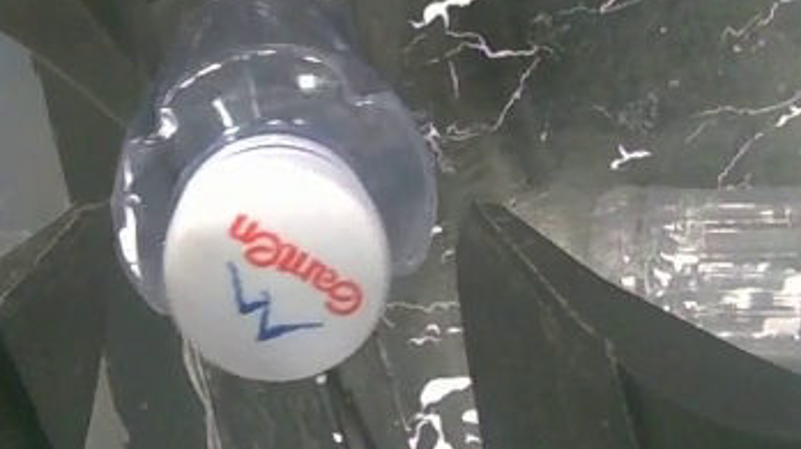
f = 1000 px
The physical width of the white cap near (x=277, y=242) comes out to 3.1 cm.
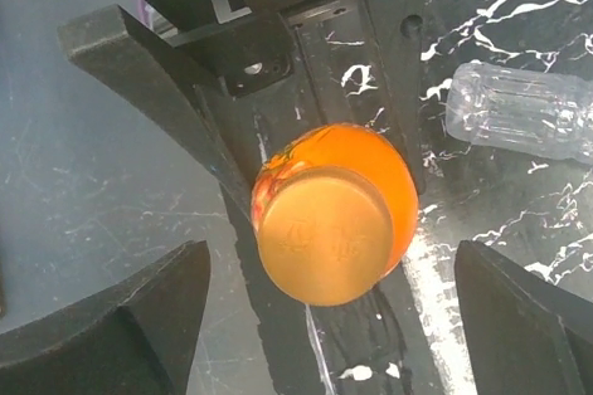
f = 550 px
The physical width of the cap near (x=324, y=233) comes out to 4.0 cm.
